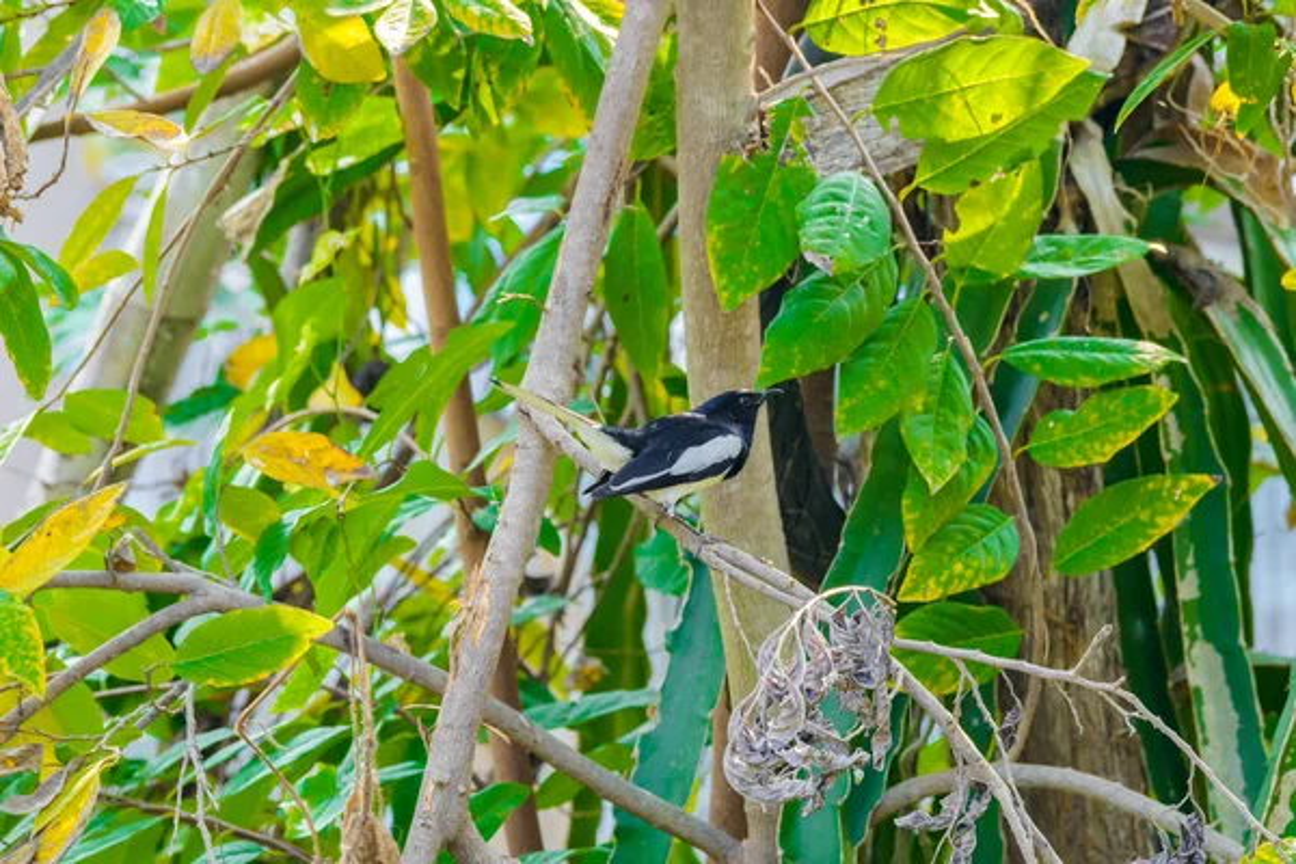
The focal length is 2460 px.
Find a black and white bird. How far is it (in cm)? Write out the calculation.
Location: (664, 446)
Edges: (495, 385), (750, 446)
Apparent size = √((750 - 495)² + (446 - 385)²) = 262 px
Actual size ≈ 17.8 cm
Distance from the camera = focal length × actual size / apparent size = 2460 × 17.8 / 262 = 167.1 cm
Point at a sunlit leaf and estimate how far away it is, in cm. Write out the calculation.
Location: (1087, 359)
Edges: (1003, 359), (1182, 359)
Apparent size = 1182 - 1003 = 179 px
Actual size ≈ 11.5 cm
Distance from the camera = focal length × actual size / apparent size = 2460 × 11.5 / 179 = 158.0 cm
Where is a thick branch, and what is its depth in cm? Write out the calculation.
Location: (461, 415)
Edges: (402, 59), (525, 849)
Apparent size = √((525 - 402)² + (849 - 59)²) = 800 px
Actual size ≈ 64.5 cm
Distance from the camera = focal length × actual size / apparent size = 2460 × 64.5 / 800 = 198.3 cm
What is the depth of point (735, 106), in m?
1.600
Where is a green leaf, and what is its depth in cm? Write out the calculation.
Location: (975, 87)
Edges: (873, 109), (1087, 63)
Apparent size = √((1087 - 873)² + (109 - 63)²) = 219 px
Actual size ≈ 13.9 cm
Distance from the camera = focal length × actual size / apparent size = 2460 × 13.9 / 219 = 156.1 cm
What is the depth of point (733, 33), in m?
1.593
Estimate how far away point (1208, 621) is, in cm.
185.4
